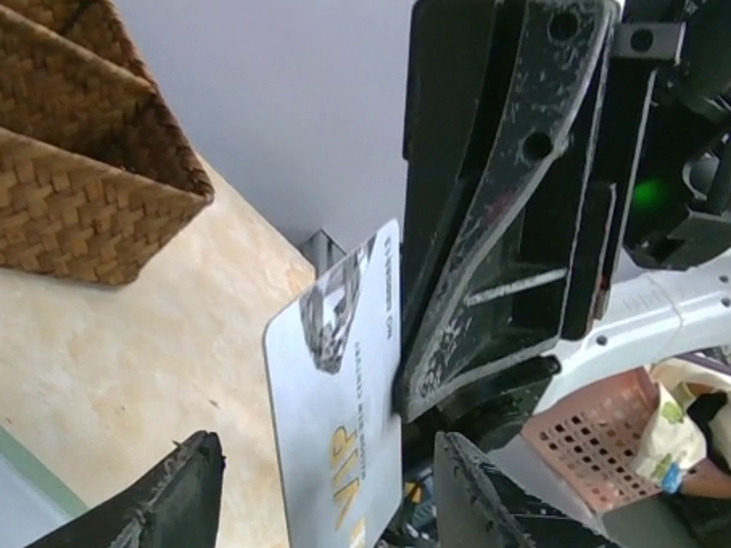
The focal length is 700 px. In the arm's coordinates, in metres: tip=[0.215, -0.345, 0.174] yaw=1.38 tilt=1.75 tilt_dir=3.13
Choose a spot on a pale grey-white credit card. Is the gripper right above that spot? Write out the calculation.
Pale grey-white credit card: pixel (340, 435)
Spot straight below the gripper: (325, 444)
Offset right in the picture ≈ 0.003 m
Offset up in the picture ≈ 0.003 m
Picture right, in the arm's axes = (cos(yaw), sin(yaw)) = (cos(1.38), sin(1.38)) = (0.190, 0.982)
Picture up, in the arm's axes = (-sin(yaw), cos(yaw)) = (-0.982, 0.190)
Move = offset right × picture right + offset up × picture up = 0.003 × (0.190, 0.982) + 0.003 × (-0.982, 0.190) = (-0.002, 0.004) m
Target = tip + move = (0.215, -0.345) + (-0.002, 0.004) = (0.213, -0.341) m
Length of the move = √((-0.002)² + 0.004²) = 0.004 m
Lined up (within 0.02 m)? 0.004 < 0.02, so yes
